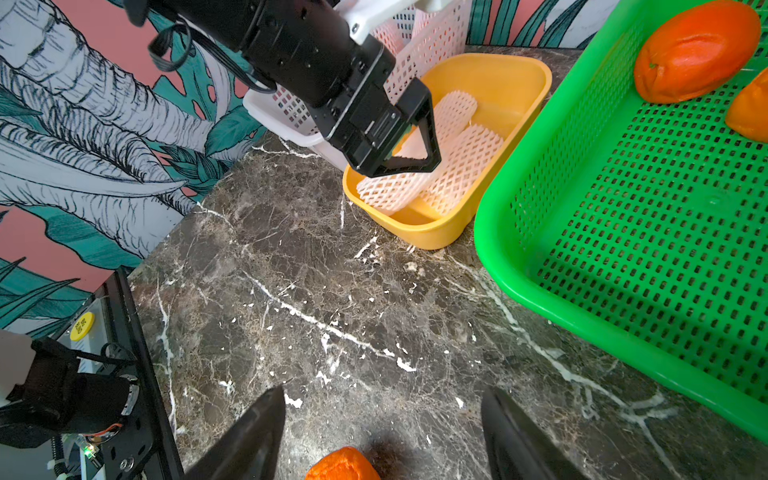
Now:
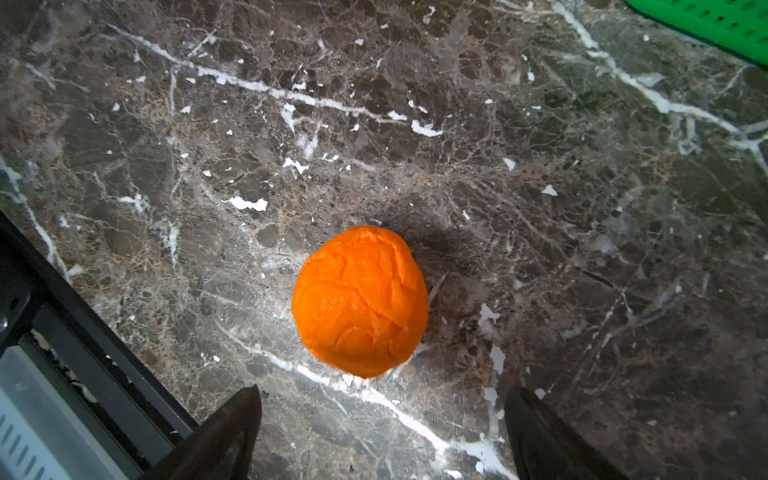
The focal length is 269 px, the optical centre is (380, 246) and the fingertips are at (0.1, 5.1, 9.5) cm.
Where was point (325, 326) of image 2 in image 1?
out of view
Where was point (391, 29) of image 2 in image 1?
[390, 294]
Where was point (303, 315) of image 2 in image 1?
out of view
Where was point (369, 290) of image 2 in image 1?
out of view
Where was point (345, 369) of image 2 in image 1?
out of view
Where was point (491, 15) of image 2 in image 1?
[449, 293]
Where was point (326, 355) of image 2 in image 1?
out of view
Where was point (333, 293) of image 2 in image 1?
out of view
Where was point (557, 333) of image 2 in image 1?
out of view
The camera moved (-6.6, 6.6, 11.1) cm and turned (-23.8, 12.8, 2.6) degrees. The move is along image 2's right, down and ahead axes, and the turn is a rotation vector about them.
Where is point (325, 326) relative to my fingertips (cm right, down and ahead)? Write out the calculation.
Same point in image 1: out of view, so can't triangulate
Depth ≈ 11.3 cm
Right of the camera ≈ -2.3 cm
Down from the camera ≈ 3.1 cm
Offset = (right, down, depth) - fingertips = (-2.3, 3.1, 11.3) - (0.1, 5.1, 9.5) = (-2.4, -2.0, 1.8) cm
Between the fingers? no
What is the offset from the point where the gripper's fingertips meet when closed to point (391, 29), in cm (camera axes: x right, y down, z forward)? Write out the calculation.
Same point in image 1: (390, 294)
Lens distortion: small, but non-square pixels can throw off triangulation
Depth ≈ 19.0 cm
Right of the camera ≈ 0.8 cm
Down from the camera ≈ -14.3 cm
Offset = (right, down, depth) - fingertips = (0.8, -14.3, 19.0) - (0.1, 5.1, 9.5) = (0.7, -19.4, 9.5) cm
Between the fingers? no
